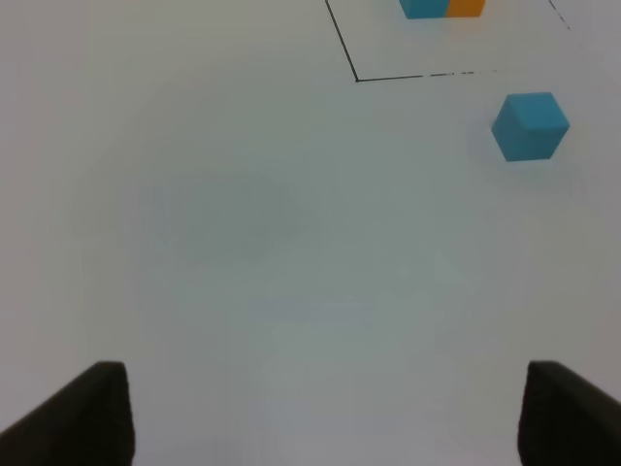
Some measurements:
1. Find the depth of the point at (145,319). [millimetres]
365 millimetres.
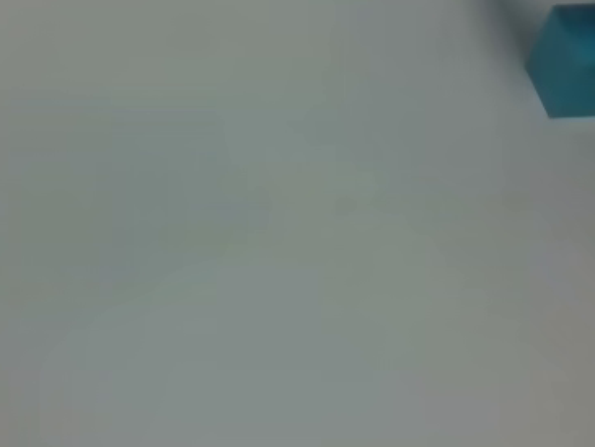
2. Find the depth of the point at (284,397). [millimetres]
375 millimetres.
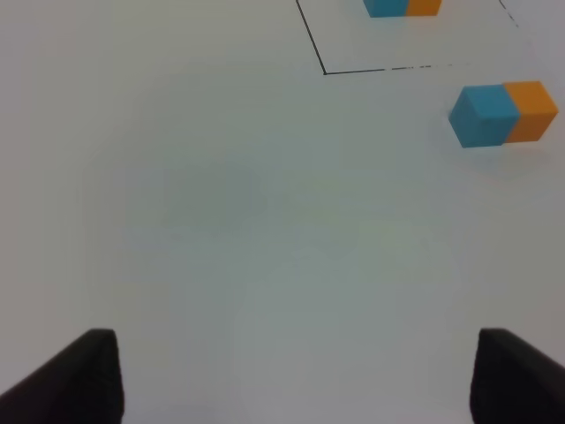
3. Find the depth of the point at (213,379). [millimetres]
334 millimetres.
